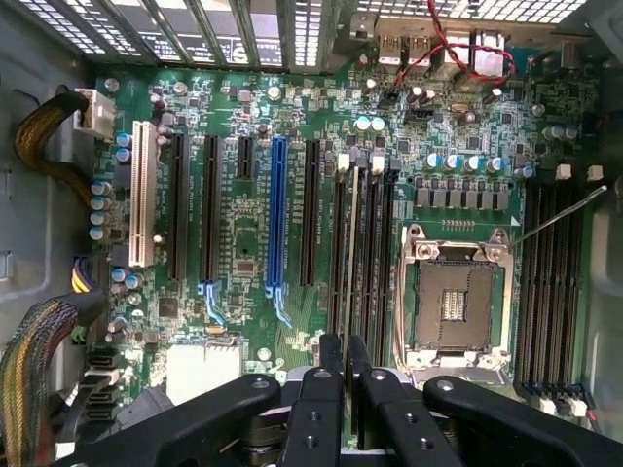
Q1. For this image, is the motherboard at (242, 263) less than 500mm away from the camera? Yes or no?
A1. yes

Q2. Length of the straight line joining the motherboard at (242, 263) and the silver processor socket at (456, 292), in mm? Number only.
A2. 137

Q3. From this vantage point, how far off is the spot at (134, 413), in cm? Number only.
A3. 17.9

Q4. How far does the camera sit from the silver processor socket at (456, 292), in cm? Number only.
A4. 24.6

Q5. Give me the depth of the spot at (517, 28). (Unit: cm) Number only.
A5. 20.9

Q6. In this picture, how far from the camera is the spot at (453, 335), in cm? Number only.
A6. 24.6

